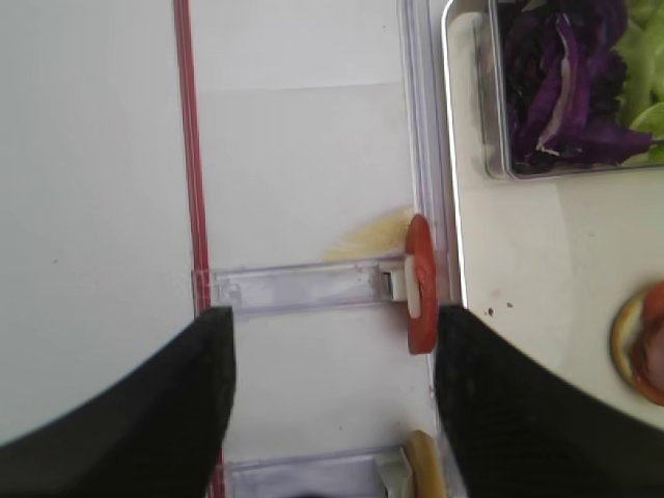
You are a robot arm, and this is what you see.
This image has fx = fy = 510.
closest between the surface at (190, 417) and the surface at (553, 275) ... the surface at (190, 417)
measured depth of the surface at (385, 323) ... 37.6 centimetres
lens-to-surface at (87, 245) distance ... 36.1 centimetres
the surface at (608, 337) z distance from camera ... 38.5 centimetres
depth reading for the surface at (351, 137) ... 37.4 centimetres
